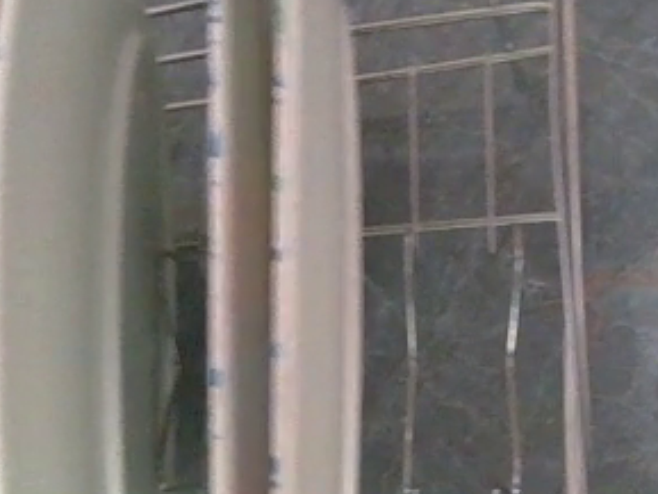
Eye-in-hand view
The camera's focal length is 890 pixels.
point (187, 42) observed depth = 16.8 in
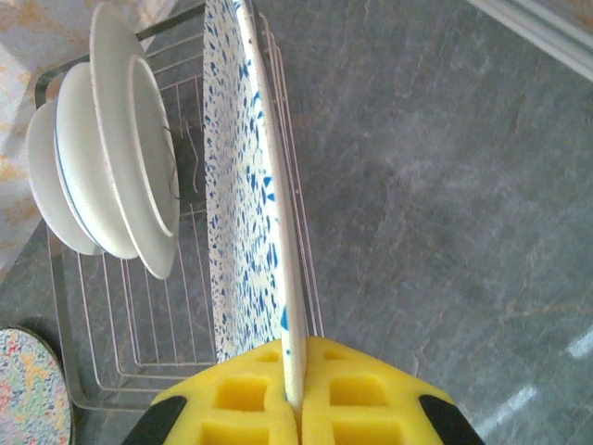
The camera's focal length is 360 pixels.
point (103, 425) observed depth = 21.7 in
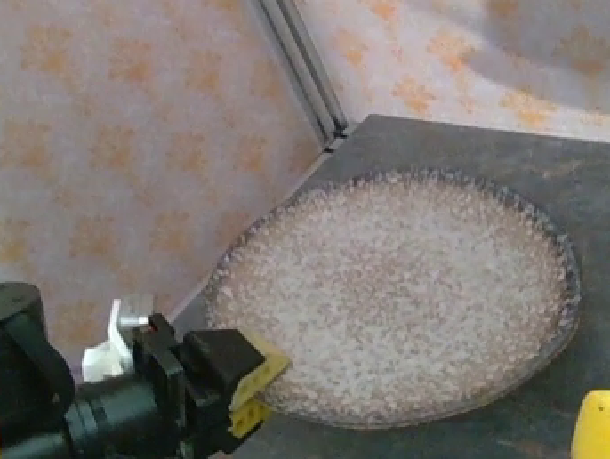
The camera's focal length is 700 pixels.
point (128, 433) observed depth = 15.8 in
